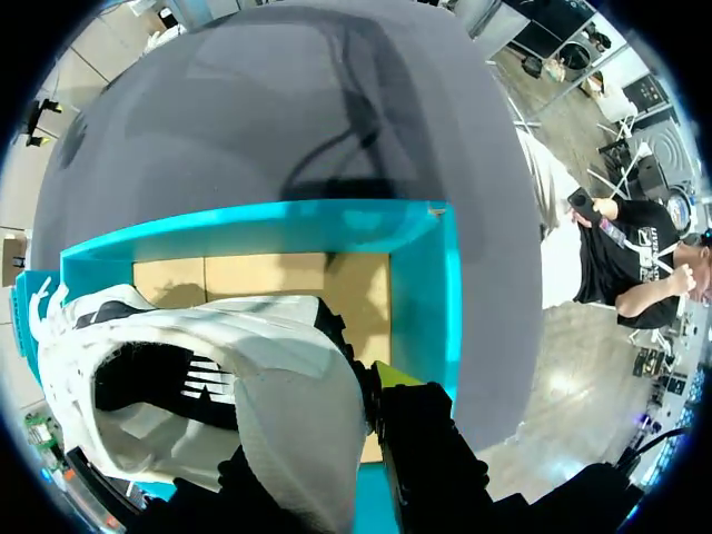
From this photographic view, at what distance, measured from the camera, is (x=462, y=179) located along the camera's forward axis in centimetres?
25.7

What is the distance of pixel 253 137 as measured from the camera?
24.3cm

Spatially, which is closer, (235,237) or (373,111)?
(235,237)

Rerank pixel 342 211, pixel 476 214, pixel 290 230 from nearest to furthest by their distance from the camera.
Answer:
pixel 342 211 → pixel 290 230 → pixel 476 214

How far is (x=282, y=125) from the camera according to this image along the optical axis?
0.805 ft

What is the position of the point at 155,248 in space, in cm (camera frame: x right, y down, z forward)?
(-17.1, -2.1, 14.8)

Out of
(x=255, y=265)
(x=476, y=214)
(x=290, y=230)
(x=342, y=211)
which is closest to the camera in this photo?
(x=342, y=211)

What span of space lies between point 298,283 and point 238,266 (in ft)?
0.234

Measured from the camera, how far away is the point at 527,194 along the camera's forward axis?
10.41 inches

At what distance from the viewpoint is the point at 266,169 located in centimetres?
24.5

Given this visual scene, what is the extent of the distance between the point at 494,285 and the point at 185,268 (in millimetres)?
384

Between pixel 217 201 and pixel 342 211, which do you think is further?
pixel 217 201

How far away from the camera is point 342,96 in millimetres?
250

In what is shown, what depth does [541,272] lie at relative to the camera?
0.265 metres

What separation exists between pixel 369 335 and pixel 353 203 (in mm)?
170

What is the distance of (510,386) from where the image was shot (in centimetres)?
26.4

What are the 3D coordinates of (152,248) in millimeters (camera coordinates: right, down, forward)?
(-174, -21, 147)

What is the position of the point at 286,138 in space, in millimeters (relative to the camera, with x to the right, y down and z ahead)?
(-83, -164, 246)

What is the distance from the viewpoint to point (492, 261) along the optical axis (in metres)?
0.259

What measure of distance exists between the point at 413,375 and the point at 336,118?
0.964 ft

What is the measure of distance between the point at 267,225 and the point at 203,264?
0.569 ft

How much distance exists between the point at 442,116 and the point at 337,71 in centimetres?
16.5
